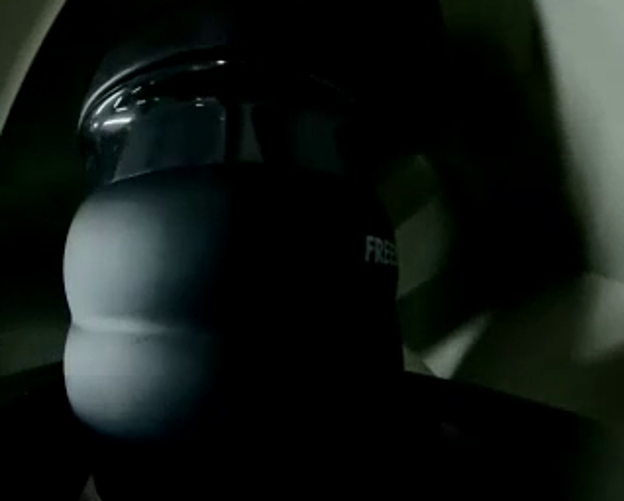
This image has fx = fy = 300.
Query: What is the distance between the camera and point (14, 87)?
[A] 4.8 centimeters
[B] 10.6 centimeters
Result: [A] 4.8 centimeters
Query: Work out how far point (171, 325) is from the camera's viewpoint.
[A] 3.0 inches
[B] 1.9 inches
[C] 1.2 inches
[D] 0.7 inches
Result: [A] 3.0 inches
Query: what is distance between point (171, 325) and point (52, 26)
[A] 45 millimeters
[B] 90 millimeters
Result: [B] 90 millimeters
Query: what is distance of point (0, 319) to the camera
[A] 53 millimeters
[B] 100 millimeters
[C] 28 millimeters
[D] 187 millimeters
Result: [B] 100 millimeters
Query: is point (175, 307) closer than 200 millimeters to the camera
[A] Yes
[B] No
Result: [A] Yes
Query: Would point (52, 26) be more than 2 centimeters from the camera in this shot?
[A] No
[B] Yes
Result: [B] Yes
